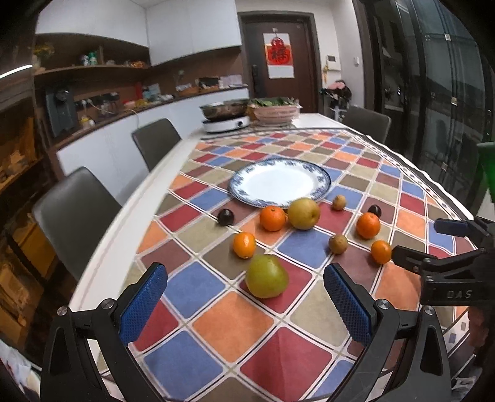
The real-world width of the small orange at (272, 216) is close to 39 mm.
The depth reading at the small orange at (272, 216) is 276 mm.
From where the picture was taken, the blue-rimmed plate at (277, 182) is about 408 mm away.
